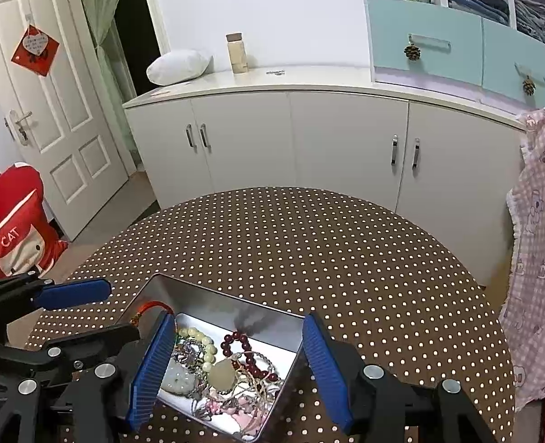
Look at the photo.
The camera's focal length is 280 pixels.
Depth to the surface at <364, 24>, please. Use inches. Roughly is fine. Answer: Estimated at 36 in.
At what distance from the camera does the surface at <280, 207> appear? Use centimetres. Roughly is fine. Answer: Close to 39 cm.
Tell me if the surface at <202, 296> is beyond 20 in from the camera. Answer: no
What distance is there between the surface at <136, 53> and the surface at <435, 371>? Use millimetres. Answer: Just about 2561 mm.
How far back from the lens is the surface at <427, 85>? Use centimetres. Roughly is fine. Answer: 70 cm, roughly.
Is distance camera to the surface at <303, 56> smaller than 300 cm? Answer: yes
